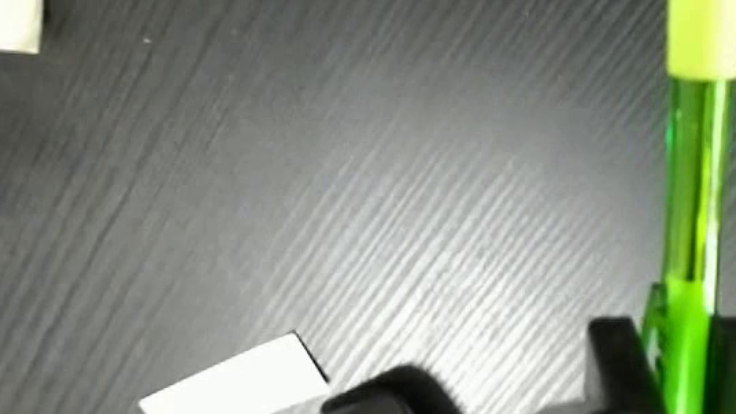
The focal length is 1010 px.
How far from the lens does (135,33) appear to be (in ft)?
1.085

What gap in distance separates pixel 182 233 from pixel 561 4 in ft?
0.493

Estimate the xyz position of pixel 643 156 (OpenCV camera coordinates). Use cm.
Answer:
(8.7, -1.6, 31.2)

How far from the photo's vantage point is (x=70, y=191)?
358 millimetres

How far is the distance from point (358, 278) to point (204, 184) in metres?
0.060

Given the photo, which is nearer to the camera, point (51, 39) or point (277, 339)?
point (51, 39)

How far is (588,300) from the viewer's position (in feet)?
1.100

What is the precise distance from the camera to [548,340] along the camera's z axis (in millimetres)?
345

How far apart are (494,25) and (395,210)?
7.0cm

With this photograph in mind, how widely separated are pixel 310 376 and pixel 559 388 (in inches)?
3.58

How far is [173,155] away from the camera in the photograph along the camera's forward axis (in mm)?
345

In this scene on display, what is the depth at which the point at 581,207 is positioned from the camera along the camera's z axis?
0.323 metres

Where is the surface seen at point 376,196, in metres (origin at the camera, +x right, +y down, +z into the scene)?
(0.003, -0.003, 0.336)

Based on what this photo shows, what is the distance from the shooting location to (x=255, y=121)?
1.095ft

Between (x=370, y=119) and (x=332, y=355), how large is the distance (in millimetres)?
91

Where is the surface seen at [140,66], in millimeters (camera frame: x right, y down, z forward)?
(-71, -44, 335)

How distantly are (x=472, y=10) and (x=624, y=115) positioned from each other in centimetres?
5.7

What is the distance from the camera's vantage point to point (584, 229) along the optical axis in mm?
326

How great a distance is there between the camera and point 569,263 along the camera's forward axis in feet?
1.087
